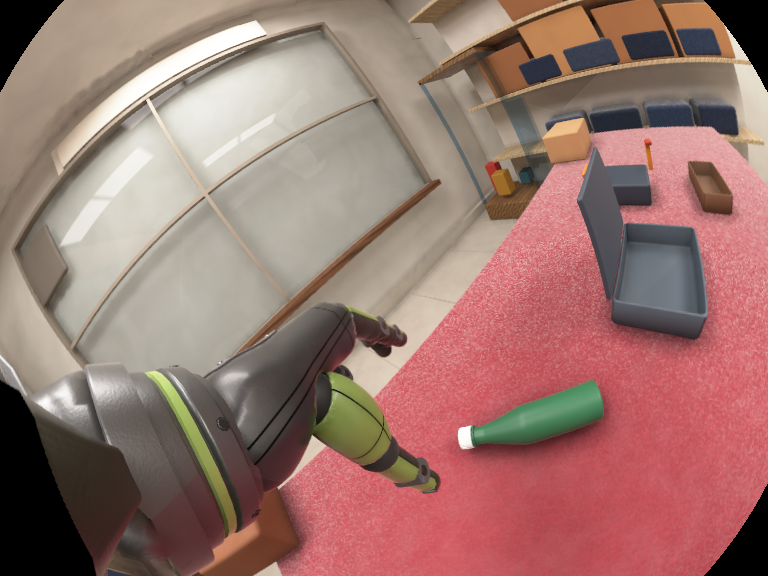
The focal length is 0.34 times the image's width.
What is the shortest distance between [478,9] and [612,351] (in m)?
2.598

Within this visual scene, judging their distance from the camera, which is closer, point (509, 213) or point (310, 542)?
point (310, 542)

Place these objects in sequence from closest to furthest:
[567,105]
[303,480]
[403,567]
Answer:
[403,567] < [303,480] < [567,105]

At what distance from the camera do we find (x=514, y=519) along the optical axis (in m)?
0.180

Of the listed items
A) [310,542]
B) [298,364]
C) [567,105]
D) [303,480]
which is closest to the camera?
[298,364]

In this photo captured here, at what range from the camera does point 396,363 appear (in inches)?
63.76

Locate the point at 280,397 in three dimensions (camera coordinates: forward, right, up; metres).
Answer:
(0.071, -0.032, -0.034)

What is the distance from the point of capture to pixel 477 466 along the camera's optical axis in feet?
0.859

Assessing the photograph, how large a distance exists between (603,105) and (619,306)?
2156 mm

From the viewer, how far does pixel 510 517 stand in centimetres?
18.5

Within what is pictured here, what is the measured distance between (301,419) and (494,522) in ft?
0.968

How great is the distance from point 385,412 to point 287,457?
1.283ft

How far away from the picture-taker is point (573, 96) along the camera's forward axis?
4.145ft

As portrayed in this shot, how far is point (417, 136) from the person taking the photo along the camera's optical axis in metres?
2.150

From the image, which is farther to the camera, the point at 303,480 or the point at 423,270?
the point at 423,270

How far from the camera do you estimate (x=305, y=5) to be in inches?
51.29

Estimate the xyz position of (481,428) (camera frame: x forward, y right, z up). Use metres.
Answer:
(0.271, 0.120, -0.172)

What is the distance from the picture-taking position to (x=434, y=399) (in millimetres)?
388

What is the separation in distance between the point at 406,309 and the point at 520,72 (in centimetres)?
208.0

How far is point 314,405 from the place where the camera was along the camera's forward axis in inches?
3.21

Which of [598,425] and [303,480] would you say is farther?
[303,480]

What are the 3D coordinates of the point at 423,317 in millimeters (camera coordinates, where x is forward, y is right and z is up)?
(1842, 284, -212)

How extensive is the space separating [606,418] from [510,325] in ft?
0.774
